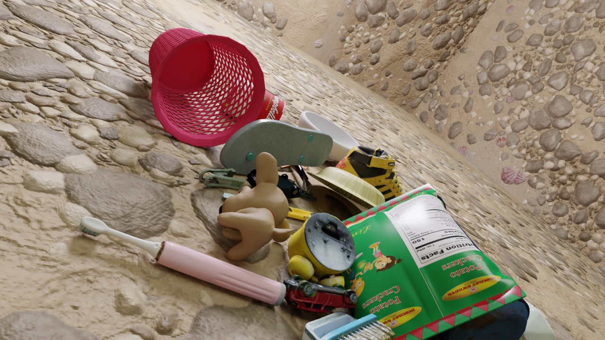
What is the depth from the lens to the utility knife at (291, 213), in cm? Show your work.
Edges: (222, 195), (309, 217)
Physical size parallel to the image plane ≈ 14.0 cm
Apparent size = √((309 − 222)² + (217 − 195)²) = 90 px
Focal length ≈ 430 px
Depth = focal length × physical size / apparent size = 430 × 14.0 / 90 = 66.9 cm
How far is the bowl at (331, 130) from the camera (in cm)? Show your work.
Edges: (303, 110), (343, 158)
Physical size parallel to the image plane ≈ 15.3 cm
Apparent size = √((343 − 303)² + (158 − 110)²) = 62 px
Depth = focal length × physical size / apparent size = 430 × 15.3 / 62 = 106.1 cm
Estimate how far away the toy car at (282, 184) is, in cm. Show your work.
Edges: (247, 175), (300, 191)
Physical size parallel to the image plane ≈ 9.3 cm
Apparent size = √((300 − 247)² + (191 − 175)²) = 55 px
Depth = focal length × physical size / apparent size = 430 × 9.3 / 55 = 72.7 cm
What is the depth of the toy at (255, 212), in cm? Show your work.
Edges: (259, 153), (281, 242)
Physical size parallel to the image plane ≈ 11.4 cm
Apparent size = √((281 − 259)² + (242 − 153)²) = 92 px
Depth = focal length × physical size / apparent size = 430 × 11.4 / 92 = 53.3 cm
